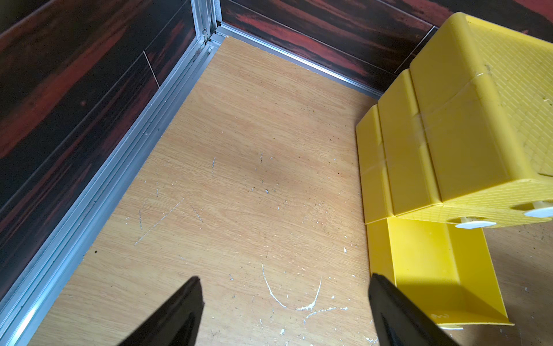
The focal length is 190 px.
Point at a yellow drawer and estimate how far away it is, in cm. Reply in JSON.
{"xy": [433, 257], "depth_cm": 36.2}
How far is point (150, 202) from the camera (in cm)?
29.7
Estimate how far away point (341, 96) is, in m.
0.464
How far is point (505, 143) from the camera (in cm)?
17.0
